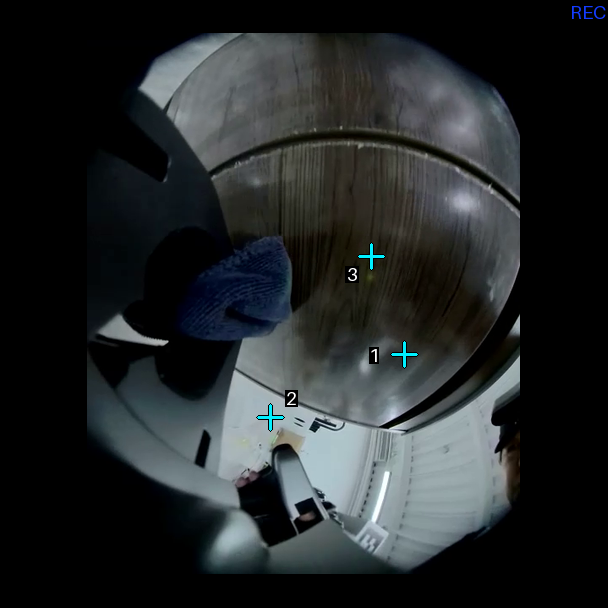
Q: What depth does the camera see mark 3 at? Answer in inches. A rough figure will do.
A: 3in
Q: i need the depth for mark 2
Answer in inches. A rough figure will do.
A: 44in
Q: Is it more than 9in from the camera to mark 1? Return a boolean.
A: false
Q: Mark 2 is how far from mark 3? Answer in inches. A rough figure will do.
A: 67in
